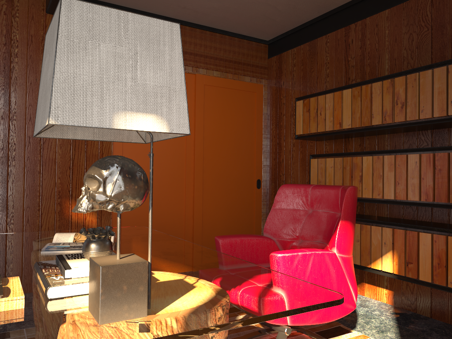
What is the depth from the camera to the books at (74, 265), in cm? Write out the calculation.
Edges: (55, 263), (89, 263)
Actual size parallel to the image plane ~ 11.5 cm
Size in pixels = 89 - 55 = 34 px
Focal length ~ 390 px
Distance from the camera = focal length * actual size / size in pixels = 390 * 11.5 / 34 = 131.9 cm
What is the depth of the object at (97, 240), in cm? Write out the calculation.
Edges: (79, 233), (114, 233)
Actual size parallel to the image plane ~ 11.9 cm
Size in pixels = 114 - 79 = 35 px
Distance from the camera = focal length * actual size / size in pixels = 390 * 11.9 / 35 = 132.6 cm
